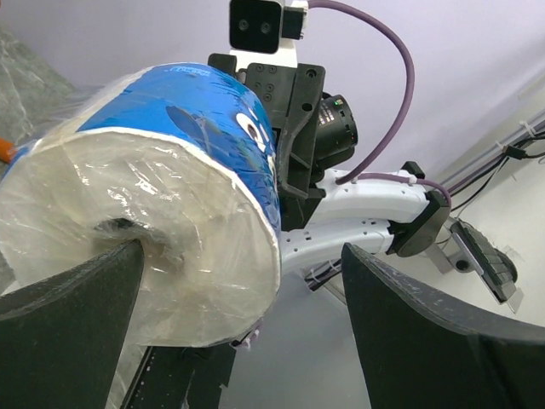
From this vantage point, how far off is the spot at column 225, row 382 in cm? Maybe 52.3 cm.
From this vantage point, how far off is the spot at column 469, row 369 in cm? Maybe 6.5 cm.
From this vantage point, how far off is the spot at column 306, row 190 in cm? Maybe 27.4 cm.
From this vantage point, how far off is the spot at column 314, row 49 in cm? Maybe 66.3 cm.
From this vantage point, how far off is the spot at column 162, row 304 in cm? Maybe 14.8 cm.
